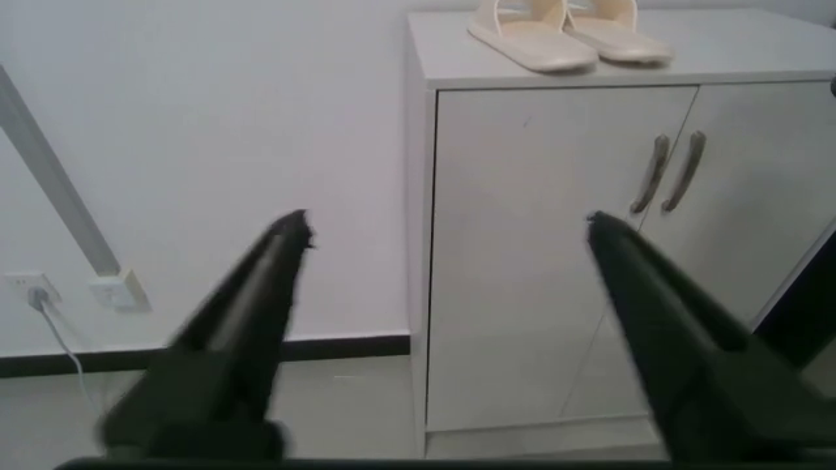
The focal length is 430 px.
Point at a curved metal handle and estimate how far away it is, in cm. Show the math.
Location: (662, 142)
Edge pixels: (638, 213), (666, 136)
Span in the image = √((666 − 638)² + (213 − 136)²) = 82 px
Physical span ≈ 8.2 cm
Depth = focal length × physical span / span in the image = 430 × 8.2 / 82 = 43.0 cm
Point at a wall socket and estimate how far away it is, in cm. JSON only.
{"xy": [28, 280], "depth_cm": 73.6}
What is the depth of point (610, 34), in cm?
39.3
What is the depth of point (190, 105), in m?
0.58
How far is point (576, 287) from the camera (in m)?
0.51
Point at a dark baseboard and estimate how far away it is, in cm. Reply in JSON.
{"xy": [311, 350], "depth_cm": 90.7}
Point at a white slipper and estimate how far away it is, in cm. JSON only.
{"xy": [524, 33], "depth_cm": 39.2}
